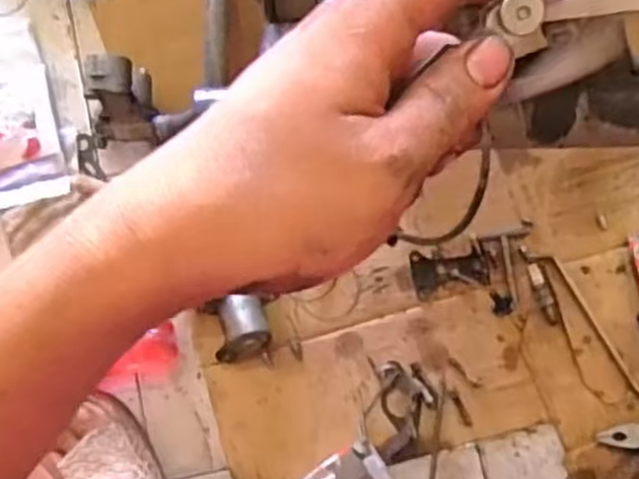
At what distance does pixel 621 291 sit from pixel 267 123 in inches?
22.49

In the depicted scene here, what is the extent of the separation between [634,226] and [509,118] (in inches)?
13.32

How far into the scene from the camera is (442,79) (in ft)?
0.754

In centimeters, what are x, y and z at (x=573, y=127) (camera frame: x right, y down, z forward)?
(14.2, -6.1, 43.5)

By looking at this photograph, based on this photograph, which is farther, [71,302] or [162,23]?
[162,23]

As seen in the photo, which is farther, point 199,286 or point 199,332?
point 199,332

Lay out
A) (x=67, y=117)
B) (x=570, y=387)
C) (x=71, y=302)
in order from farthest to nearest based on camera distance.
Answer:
1. (x=67, y=117)
2. (x=570, y=387)
3. (x=71, y=302)

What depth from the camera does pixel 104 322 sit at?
21.3cm

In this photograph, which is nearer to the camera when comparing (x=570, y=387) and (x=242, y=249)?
(x=242, y=249)

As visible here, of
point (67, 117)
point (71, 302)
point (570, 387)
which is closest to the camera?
point (71, 302)

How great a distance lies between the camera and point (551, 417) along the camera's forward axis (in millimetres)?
688

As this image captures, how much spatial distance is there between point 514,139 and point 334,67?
0.815 feet

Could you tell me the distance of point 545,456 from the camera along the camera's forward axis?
26.92 inches

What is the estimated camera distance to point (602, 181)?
713 mm

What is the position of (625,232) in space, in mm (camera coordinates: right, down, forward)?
(283, -5, 708)

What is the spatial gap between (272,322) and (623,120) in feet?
1.266

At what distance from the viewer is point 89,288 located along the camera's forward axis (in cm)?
20.6

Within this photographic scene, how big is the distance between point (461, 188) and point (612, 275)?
159 mm

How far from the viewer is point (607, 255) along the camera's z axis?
2.301 ft

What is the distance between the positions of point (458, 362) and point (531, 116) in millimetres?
323

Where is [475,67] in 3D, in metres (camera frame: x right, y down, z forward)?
(0.047, -0.050, 0.233)

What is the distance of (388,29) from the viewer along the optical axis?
8.70 inches

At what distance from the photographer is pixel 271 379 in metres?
0.716
